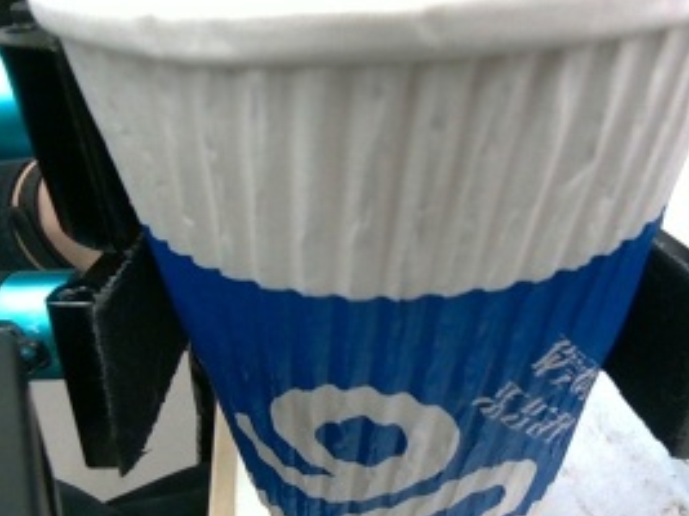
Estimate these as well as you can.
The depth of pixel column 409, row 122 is 50 millimeters.
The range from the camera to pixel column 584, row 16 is 46 millimeters.
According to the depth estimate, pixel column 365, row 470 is 79 millimeters from the camera.
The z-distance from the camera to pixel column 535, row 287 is 63 millimeters.
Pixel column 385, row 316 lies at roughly 63 millimeters from the camera.
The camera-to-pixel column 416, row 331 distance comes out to 64 millimeters.
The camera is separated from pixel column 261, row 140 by 53 millimeters.
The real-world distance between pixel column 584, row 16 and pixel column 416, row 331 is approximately 35 millimeters.
